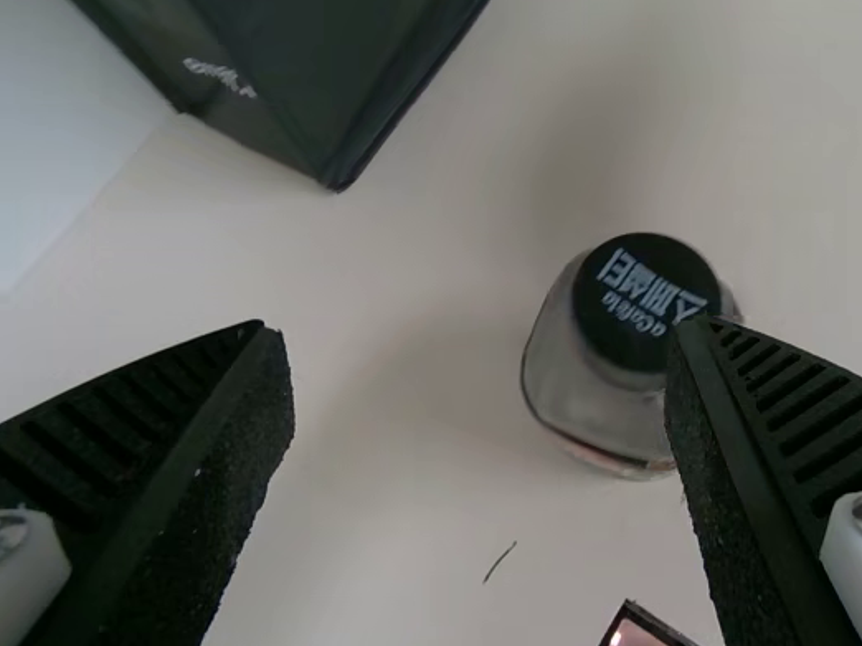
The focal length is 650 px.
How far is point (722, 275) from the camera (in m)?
0.331
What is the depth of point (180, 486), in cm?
7.9
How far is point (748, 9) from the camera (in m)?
0.388
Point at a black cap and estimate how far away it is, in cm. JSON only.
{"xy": [641, 285], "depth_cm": 16.7}
